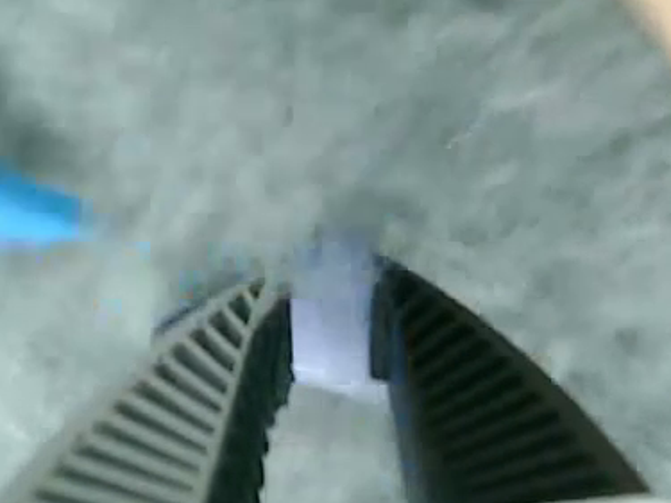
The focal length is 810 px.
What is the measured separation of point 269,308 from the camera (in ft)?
0.381

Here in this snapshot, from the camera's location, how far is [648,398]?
19.7 cm

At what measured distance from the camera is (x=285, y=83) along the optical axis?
6.36 inches

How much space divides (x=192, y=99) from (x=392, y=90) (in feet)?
0.133

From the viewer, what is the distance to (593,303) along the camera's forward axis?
0.606 ft

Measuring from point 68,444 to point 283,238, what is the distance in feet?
0.301

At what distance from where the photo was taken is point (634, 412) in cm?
19.9

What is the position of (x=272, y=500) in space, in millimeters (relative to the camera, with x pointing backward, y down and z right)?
(-213, 63, -16)

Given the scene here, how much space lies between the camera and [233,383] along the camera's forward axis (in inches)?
3.98

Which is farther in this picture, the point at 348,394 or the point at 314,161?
the point at 348,394

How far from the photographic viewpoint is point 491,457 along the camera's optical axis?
0.091 metres

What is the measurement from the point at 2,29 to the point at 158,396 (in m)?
0.094

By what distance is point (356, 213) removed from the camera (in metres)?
0.175

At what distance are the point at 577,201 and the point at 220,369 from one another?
9.9 centimetres

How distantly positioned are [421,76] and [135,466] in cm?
9.9

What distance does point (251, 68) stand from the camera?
0.160 metres

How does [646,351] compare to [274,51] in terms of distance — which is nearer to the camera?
[274,51]

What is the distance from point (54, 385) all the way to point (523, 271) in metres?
0.112

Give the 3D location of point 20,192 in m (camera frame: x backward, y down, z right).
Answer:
(-0.164, -0.012, -0.062)

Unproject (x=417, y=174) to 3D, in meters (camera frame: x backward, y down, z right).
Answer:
(-0.171, -0.016, 0.018)

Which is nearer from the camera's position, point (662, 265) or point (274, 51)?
point (274, 51)
